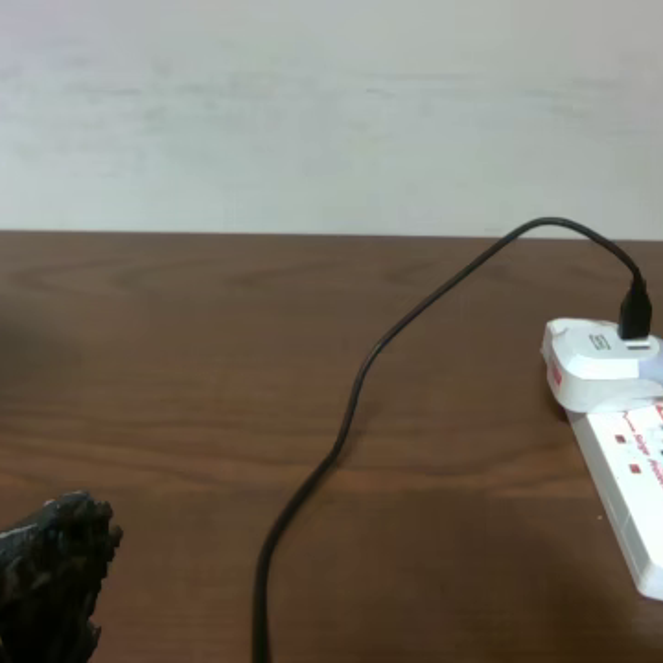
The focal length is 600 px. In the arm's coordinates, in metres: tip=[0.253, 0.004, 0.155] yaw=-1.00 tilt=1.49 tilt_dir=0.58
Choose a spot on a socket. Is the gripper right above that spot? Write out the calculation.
Socket: pixel (645, 483)
Spot straight below the gripper: below the picture
Offset right in the picture ~ 0.119 m
Offset up in the picture ~ 0.148 m
Picture right, in the arm's axes = (cos(yaw), sin(yaw)) = (cos(-1.00), sin(-1.00)) = (0.540, -0.841)
Picture up, in the arm's axes = (-sin(yaw), cos(yaw)) = (0.841, 0.540)
Move = offset right * picture right + offset up * picture up = 0.119 * (0.540, -0.841) + 0.148 * (0.841, 0.540) = (0.189, -0.020) m
New position = tip + move = (0.253, 0.004) + (0.189, -0.020) = (0.442, -0.016) m
Distance to move = sqrt(0.189**2 + (-0.020)**2) = 0.190 m
Lined up (within 0.02 m)? 0.190 >= 0.02, so no
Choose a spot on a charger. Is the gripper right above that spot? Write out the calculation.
Charger: pixel (354, 398)
Spot straight below the gripper: below the picture
Offset right in the picture ~ -0.025 m
Offset up in the picture ~ 0.225 m
Picture right, in the arm's axes = (cos(yaw), sin(yaw)) = (cos(-1.00), sin(-1.00)) = (0.540, -0.841)
Picture up, in the arm's axes = (-sin(yaw), cos(yaw)) = (0.841, 0.540)
Move = offset right * picture right + offset up * picture up = -0.025 * (0.540, -0.841) + 0.225 * (0.841, 0.540) = (0.176, 0.143) m
New position = tip + move = (0.253, 0.004) + (0.176, 0.143) = (0.429, 0.147) m
Distance to move = sqrt(0.176**2 + 0.143**2) = 0.227 m
Lined up (within 0.02 m)? 0.227 >= 0.02, so no
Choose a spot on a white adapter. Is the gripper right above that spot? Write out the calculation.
White adapter: pixel (601, 354)
Spot straight below the gripper: below the picture
Offset right in the picture ~ 0.113 m
Offset up in the picture ~ 0.216 m
Picture right, in the arm's axes = (cos(yaw), sin(yaw)) = (cos(-1.00), sin(-1.00)) = (0.540, -0.841)
Picture up, in the arm's axes = (-sin(yaw), cos(yaw)) = (0.841, 0.540)
Move = offset right * picture right + offset up * picture up = 0.113 * (0.540, -0.841) + 0.216 * (0.841, 0.540) = (0.243, 0.022) m
New position = tip + move = (0.253, 0.004) + (0.243, 0.022) = (0.496, 0.026) m
Distance to move = sqrt(0.243**2 + 0.022**2) = 0.244 m
Lined up (within 0.02 m)? 0.244 >= 0.02, so no
